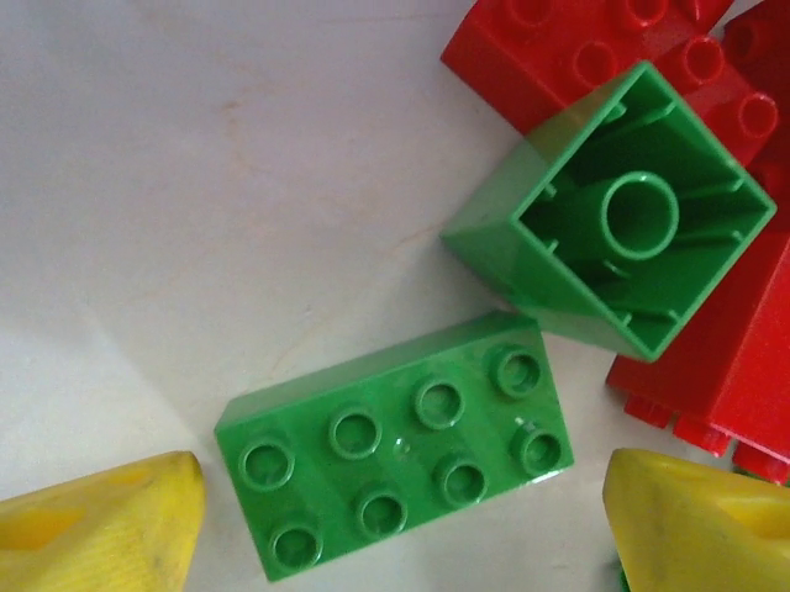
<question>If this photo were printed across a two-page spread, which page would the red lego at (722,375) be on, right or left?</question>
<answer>right</answer>
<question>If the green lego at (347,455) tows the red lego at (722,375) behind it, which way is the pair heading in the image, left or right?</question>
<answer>left</answer>
